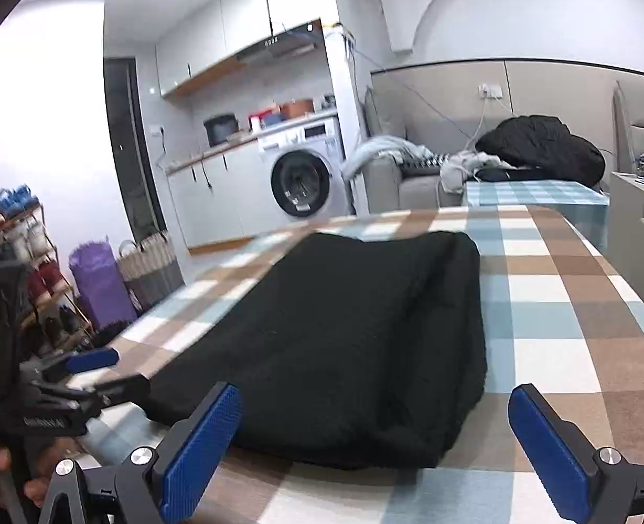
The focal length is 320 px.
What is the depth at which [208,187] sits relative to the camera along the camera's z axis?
8.910ft

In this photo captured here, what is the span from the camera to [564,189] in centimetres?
109.8

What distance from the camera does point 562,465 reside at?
54 mm

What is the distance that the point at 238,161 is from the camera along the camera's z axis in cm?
248.3

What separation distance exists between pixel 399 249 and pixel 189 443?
1.277ft

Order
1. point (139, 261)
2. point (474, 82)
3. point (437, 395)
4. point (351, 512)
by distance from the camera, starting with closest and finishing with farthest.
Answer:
point (351, 512) < point (437, 395) < point (139, 261) < point (474, 82)

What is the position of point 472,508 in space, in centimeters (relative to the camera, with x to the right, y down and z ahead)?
(7.4, 12.8, 11.7)

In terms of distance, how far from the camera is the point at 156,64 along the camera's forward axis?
2.562 meters

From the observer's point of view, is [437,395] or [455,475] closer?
[455,475]

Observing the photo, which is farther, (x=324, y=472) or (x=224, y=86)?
(x=224, y=86)

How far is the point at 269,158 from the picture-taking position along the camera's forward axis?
7.657ft

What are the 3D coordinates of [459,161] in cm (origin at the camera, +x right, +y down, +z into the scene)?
(72.2, -56.3, 157.7)

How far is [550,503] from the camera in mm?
99

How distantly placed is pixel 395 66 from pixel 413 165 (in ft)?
3.712

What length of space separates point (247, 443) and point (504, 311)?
0.265 metres

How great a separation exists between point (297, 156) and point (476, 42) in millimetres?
1750

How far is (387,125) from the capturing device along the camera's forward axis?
2.034m

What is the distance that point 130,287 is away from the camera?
5.190 ft

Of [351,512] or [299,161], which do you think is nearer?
[351,512]

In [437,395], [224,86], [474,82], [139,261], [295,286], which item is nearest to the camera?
[437,395]

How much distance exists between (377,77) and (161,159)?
2.143 meters

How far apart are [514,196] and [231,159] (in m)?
2.142

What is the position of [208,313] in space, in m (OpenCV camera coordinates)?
(-0.170, 0.071, 0.451)
